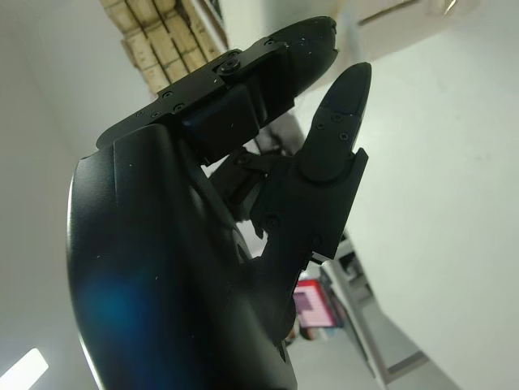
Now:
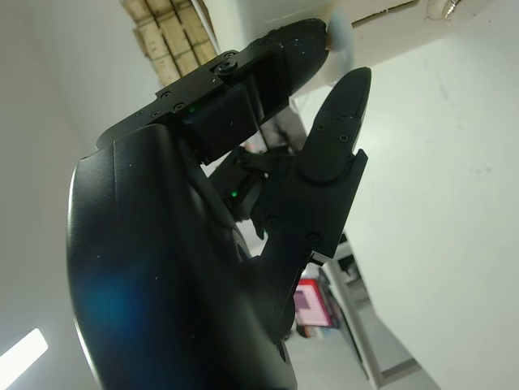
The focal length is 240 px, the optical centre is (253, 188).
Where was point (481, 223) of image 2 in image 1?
[485, 210]
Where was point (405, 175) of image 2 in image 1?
[407, 168]
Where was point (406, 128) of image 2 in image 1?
[407, 122]
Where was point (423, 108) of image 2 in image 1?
[423, 102]
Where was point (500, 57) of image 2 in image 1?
[497, 49]
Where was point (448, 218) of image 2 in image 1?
[452, 207]
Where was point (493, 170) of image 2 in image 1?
[495, 157]
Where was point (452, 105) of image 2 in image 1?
[451, 97]
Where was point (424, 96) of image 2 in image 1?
[424, 90]
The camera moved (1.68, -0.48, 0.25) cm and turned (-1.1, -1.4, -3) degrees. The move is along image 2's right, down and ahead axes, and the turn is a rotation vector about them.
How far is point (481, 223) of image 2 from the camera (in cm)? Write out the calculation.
In image 1: (485, 210)
Lens distortion: small
Without the rotation = (485, 210) rotated by (1.1, 1.4, 3) degrees = (495, 218)
Disparity in x = 495 - 481 = 14 px
Pixels from centre = 495 - 253 = 242 px
Depth = (focal length × move right - pixels from centre × move ahead) / disparity = (240 × 1.68 - 242 × 0.25) / 14 = (403.2 - 60.5) / 14 = 342.7 / 14 = 24.5 cm
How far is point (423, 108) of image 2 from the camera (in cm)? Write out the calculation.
In image 1: (423, 102)
Lens distortion: small
Without the rotation = (423, 102) rotated by (1.1, 1.4, 3) degrees = (438, 105)
Disparity in x = 438 - 423 = 15 px
Pixels from centre = 438 - 253 = 185 px
Depth = (focal length × move right - pixels from centre × move ahead) / disparity = (240 × 1.68 - 185 × 0.25) / 15 = (403.2 - 46.25) / 15 = 356.95 / 15 = 23.8 cm
